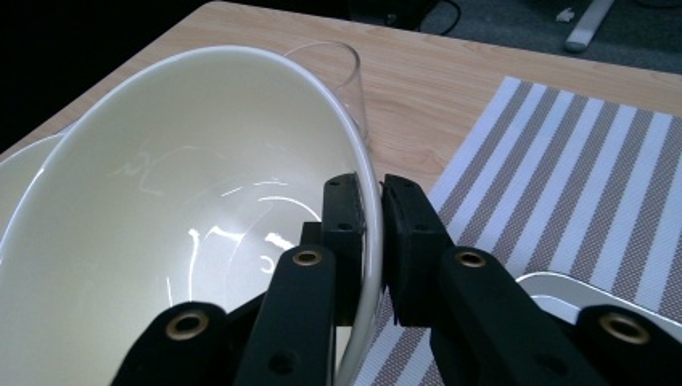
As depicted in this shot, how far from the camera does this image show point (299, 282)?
6.2 cm

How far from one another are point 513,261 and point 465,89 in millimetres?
178

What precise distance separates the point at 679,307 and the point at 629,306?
31mm

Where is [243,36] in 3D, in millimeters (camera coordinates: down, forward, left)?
(-220, 490, 136)

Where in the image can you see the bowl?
(176, 209)

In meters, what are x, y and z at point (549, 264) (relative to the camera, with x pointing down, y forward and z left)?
(0.046, 0.224, -0.135)

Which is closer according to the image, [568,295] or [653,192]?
[568,295]

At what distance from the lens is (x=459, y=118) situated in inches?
12.37

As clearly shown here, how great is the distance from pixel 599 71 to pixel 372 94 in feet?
0.67

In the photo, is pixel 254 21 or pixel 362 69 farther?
pixel 254 21

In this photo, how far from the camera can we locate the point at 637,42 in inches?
46.71

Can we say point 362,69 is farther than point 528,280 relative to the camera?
Yes

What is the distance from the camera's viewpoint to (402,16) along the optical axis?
1469mm

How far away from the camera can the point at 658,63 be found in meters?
1.12

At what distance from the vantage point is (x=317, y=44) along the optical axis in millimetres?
279

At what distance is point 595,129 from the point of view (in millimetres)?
276

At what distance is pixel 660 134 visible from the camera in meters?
0.26

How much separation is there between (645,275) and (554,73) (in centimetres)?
19.6
